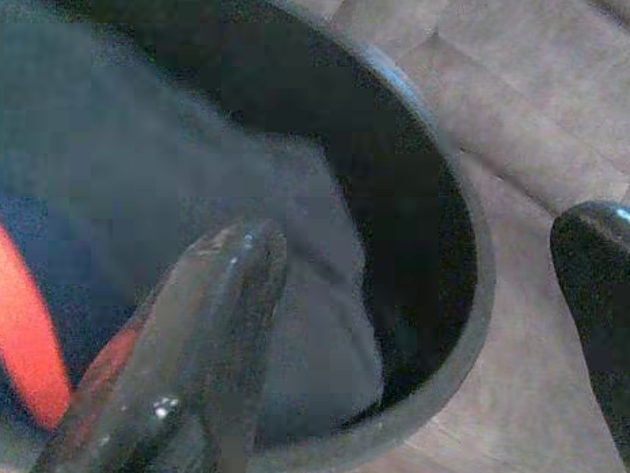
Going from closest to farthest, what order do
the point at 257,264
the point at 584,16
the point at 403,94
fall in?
1. the point at 257,264
2. the point at 403,94
3. the point at 584,16

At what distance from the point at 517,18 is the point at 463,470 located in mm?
665

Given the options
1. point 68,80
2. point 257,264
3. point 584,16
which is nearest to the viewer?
point 257,264

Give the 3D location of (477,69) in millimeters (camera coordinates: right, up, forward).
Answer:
(259, 264, 861)

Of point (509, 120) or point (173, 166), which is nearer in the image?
point (173, 166)

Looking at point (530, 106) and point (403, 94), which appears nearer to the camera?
point (403, 94)

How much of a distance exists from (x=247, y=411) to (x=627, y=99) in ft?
3.11

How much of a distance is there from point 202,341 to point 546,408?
0.66m

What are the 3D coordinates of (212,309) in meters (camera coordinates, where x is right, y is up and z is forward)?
(-0.012, -0.009, 0.067)

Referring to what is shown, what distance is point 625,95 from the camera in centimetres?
83.8

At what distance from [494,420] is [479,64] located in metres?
0.55

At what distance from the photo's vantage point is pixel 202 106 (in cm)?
23.1

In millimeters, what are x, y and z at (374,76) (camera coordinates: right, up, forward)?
(36, 94, 324)

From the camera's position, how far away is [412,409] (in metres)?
0.18

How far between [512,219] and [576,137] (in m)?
0.18

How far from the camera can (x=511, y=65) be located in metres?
0.85

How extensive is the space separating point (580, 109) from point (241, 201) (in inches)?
31.50

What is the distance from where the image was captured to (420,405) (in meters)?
0.18

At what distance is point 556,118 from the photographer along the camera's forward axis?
0.86m

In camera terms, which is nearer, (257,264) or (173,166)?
(257,264)

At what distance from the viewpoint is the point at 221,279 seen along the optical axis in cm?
7.2

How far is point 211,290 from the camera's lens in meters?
0.07

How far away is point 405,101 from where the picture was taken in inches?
12.46
